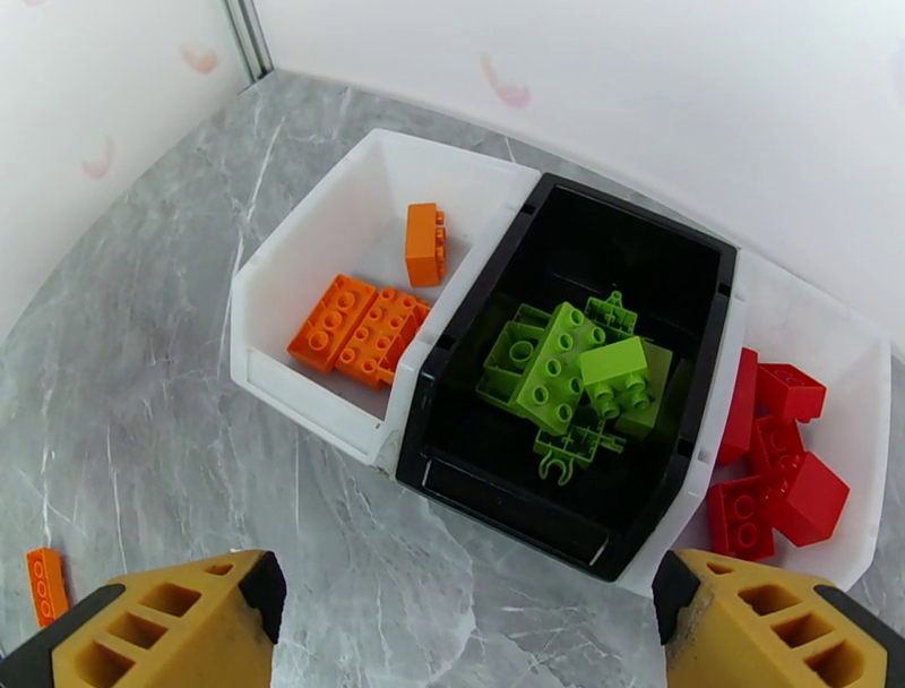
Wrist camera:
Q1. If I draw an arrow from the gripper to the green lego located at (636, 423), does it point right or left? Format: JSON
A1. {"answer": "right"}

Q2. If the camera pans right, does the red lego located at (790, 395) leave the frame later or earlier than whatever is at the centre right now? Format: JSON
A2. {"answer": "later"}

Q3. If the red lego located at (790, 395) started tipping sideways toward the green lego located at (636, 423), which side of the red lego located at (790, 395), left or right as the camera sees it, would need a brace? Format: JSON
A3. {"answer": "left"}

